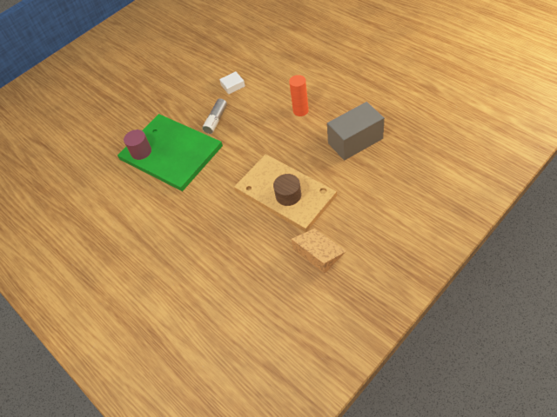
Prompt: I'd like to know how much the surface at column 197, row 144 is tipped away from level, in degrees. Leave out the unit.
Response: 0

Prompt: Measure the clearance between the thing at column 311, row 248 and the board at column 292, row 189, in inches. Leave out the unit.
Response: 0.2

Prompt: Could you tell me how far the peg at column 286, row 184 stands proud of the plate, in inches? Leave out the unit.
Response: 1.1

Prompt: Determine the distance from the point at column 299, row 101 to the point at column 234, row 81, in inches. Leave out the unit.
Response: 6.1

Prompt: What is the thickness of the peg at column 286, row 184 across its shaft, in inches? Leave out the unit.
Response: 1.6

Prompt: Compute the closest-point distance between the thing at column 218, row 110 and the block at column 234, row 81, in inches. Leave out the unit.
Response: 1.2

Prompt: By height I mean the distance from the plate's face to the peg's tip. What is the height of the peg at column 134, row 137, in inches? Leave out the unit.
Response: 1.4

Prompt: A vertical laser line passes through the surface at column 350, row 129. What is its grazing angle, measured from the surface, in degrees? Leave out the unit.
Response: 90

